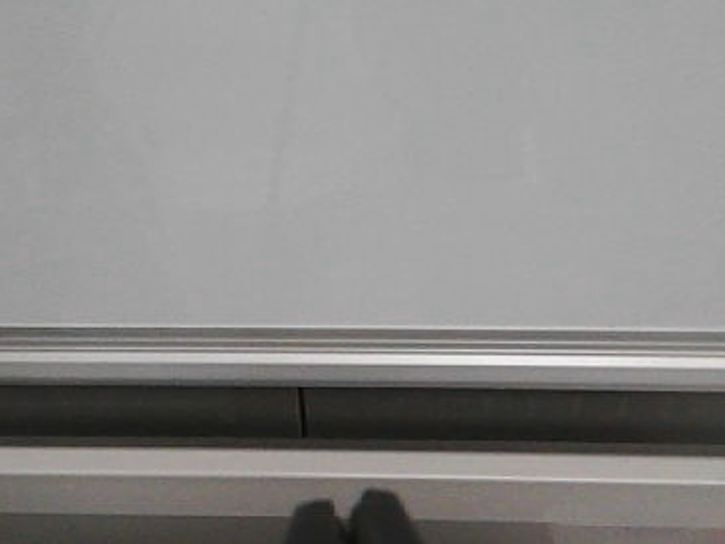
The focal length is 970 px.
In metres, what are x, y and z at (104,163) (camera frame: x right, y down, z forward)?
(-0.073, -0.031, 0.277)

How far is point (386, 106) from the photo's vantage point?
10.40 inches

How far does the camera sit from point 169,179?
278 mm

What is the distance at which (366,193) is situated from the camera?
0.276 m

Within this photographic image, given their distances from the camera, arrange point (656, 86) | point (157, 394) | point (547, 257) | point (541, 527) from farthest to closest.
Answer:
point (541, 527), point (157, 394), point (547, 257), point (656, 86)

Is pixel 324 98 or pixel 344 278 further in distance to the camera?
pixel 344 278

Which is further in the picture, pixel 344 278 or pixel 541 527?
pixel 541 527

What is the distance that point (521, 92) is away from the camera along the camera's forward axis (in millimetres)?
260

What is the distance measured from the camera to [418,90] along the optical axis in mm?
262

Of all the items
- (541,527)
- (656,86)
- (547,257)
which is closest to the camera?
(656,86)

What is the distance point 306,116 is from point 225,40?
0.095 ft

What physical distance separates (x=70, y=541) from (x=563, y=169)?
0.222 meters

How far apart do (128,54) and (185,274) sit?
67mm

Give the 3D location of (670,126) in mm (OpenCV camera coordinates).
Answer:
(82, -39, 262)

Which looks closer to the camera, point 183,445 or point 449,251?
point 449,251

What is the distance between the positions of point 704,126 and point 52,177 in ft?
0.592

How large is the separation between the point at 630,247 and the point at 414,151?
0.068 meters

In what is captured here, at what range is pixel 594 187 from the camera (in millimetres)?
271

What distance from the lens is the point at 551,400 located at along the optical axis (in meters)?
0.309

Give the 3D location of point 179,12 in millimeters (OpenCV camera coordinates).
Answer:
(-48, -67, 256)

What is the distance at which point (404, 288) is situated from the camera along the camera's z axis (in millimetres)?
290

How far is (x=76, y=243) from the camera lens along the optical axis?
289 millimetres
